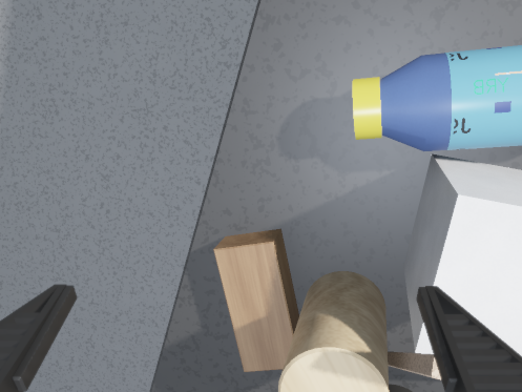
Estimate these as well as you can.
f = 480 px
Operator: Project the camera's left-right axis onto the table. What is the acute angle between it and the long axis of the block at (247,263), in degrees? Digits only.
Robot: 78
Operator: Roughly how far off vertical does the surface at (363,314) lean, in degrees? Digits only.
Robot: 0
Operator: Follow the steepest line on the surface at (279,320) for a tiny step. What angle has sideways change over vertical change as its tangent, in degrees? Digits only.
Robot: 90
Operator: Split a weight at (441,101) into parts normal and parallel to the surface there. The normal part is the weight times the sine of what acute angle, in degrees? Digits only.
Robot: 84
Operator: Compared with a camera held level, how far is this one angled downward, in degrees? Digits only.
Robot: 70
